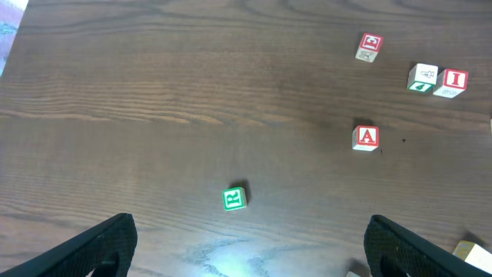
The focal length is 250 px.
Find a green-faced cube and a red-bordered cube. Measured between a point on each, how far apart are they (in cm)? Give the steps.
Green-faced cube: at (423, 76), depth ~ 37.1 cm
Red-bordered cube: at (364, 134), depth ~ 36.3 cm
Difference in the image plane ~ 12.7 cm
Depth difference = 37.1 - 36.3 = 0.8 cm
Total distance = sqrt(difference in the image plane**2 + depth difference**2) = sqrt(12.7**2 + 0.8**2) = 12.7 cm
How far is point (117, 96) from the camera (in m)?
0.48
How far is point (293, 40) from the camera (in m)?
0.45
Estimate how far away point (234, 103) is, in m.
0.44
